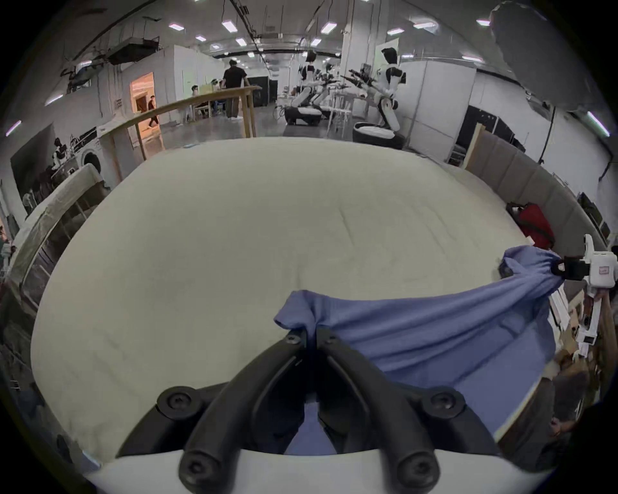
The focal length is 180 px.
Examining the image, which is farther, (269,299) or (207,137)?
(207,137)

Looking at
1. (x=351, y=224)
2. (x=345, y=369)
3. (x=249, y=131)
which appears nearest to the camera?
(x=345, y=369)

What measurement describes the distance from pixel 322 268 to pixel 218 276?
0.15m

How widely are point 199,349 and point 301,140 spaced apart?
0.87 metres

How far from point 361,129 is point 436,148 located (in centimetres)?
130.3

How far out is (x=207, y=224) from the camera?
1.040 ft

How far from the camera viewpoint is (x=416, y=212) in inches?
15.84

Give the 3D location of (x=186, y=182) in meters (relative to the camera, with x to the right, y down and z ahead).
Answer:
(-0.361, -0.192, 0.440)

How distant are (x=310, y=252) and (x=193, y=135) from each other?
4.41 m

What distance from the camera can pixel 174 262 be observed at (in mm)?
249

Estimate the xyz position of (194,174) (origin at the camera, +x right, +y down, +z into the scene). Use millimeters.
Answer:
(-360, -229, 475)

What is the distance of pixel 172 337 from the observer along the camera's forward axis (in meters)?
0.17

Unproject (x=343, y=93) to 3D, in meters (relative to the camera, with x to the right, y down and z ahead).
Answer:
(0.689, -3.116, 2.788)

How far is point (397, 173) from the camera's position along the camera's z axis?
0.57 meters

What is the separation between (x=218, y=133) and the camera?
2.84 m

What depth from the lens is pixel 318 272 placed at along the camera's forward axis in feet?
0.85

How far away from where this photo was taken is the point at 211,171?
48.7cm

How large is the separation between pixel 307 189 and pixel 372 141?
2154 mm

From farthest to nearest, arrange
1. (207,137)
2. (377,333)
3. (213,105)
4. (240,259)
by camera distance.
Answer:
(213,105) → (207,137) → (240,259) → (377,333)

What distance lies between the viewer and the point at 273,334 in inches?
7.61

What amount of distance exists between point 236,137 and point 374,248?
322.5cm

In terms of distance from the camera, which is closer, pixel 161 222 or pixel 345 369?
pixel 345 369

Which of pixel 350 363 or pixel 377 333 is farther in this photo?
pixel 377 333
